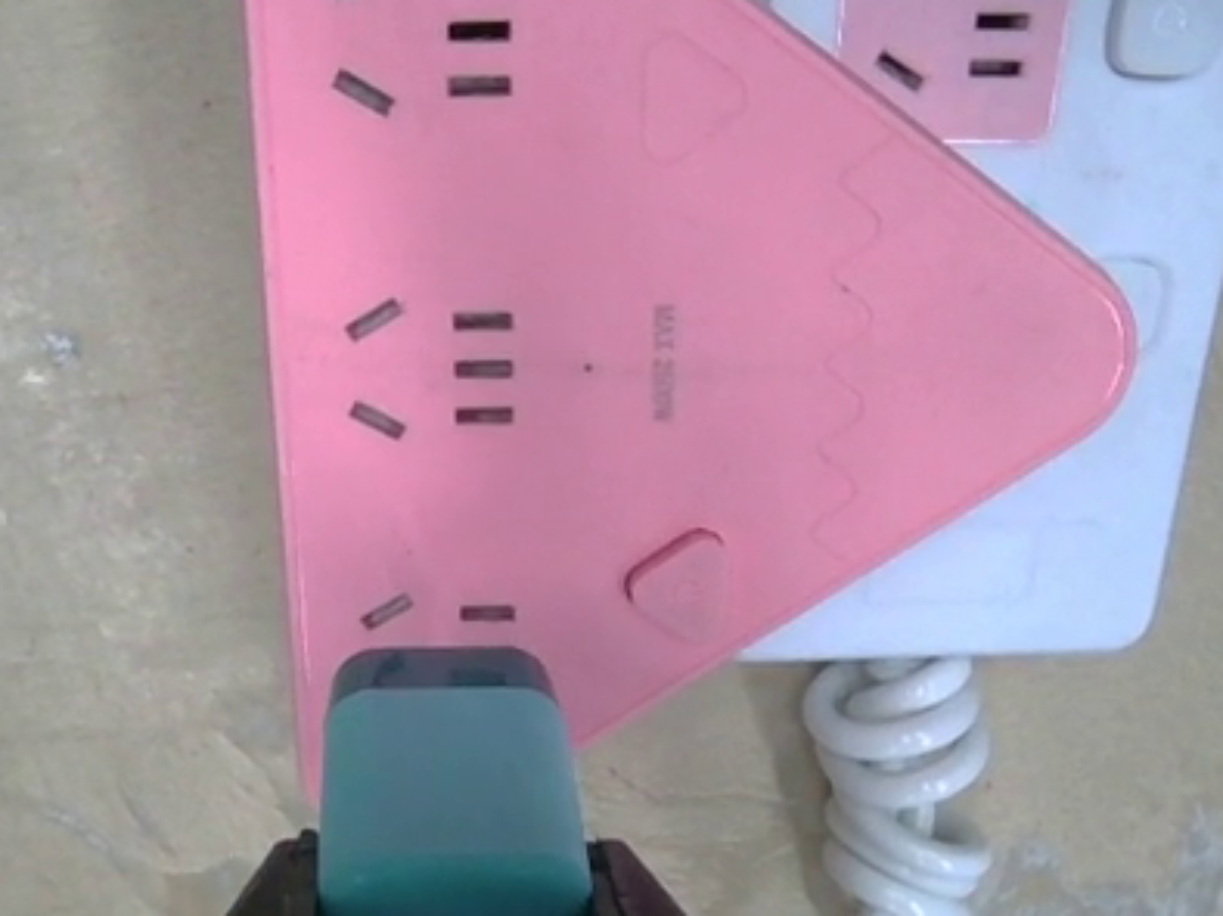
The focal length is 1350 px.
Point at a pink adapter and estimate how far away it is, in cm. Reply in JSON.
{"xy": [690, 340], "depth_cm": 17.6}
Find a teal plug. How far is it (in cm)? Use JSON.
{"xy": [451, 815], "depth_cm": 12.0}
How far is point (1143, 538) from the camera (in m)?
0.225
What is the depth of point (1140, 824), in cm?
28.7
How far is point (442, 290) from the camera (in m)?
0.173
